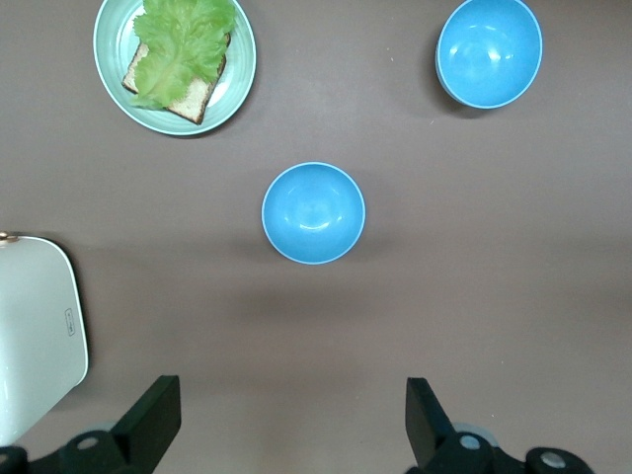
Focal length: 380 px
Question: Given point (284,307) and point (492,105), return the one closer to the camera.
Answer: Point (492,105)

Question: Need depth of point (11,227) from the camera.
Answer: 0.531 metres

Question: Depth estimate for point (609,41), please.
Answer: 0.528 metres

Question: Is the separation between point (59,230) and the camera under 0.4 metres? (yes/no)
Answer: No

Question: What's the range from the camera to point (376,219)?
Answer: 0.559 metres

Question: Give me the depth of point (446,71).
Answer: 0.512 metres

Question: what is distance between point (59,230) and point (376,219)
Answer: 0.451 metres

